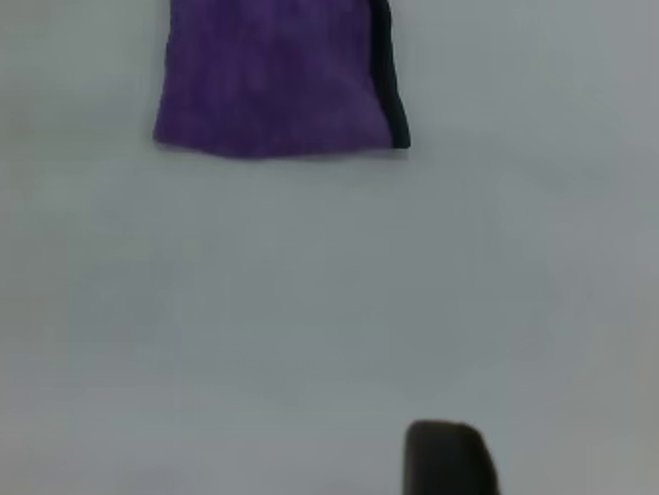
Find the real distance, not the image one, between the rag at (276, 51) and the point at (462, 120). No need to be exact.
9 centimetres
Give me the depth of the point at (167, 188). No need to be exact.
53 centimetres
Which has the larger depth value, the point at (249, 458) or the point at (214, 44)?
the point at (214, 44)
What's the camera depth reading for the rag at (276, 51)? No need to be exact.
56 centimetres
